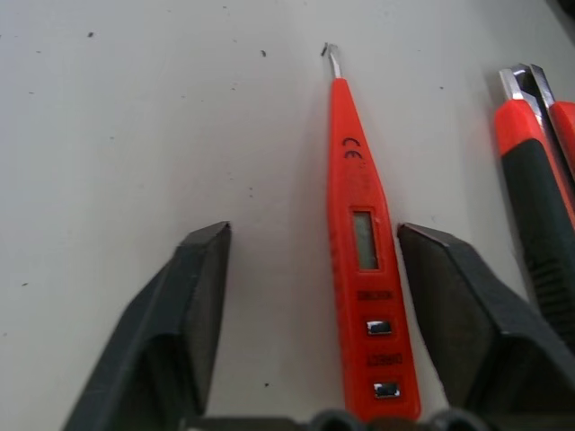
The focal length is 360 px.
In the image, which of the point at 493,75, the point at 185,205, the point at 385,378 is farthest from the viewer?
the point at 493,75

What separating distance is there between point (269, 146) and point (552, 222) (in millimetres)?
84

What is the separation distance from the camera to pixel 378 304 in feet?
0.291

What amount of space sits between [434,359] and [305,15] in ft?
0.390

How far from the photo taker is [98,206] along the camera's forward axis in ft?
0.332

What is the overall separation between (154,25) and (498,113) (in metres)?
0.122

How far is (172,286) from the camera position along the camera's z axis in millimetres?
68

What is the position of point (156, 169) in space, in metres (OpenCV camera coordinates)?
(-0.039, -0.015, 0.107)

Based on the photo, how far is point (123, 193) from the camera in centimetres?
10.3

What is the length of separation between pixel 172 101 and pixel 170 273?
65 mm

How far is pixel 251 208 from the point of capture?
0.105 metres

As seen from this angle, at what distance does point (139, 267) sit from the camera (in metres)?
0.097

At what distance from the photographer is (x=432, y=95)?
4.88 inches

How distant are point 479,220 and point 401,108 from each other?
0.045 metres

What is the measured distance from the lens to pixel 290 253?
10.1 cm

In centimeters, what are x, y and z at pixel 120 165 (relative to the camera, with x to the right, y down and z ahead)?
(-4.9, -1.6, 10.5)

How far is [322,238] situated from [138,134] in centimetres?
6.4

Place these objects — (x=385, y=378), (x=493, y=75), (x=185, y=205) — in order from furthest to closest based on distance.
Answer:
(x=493, y=75), (x=185, y=205), (x=385, y=378)

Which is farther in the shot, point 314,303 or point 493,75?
point 493,75

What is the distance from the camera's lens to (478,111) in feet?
0.400

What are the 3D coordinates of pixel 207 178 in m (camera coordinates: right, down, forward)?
(-0.024, -0.012, 0.107)

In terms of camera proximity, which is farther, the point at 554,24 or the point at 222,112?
the point at 554,24

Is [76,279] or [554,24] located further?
[554,24]
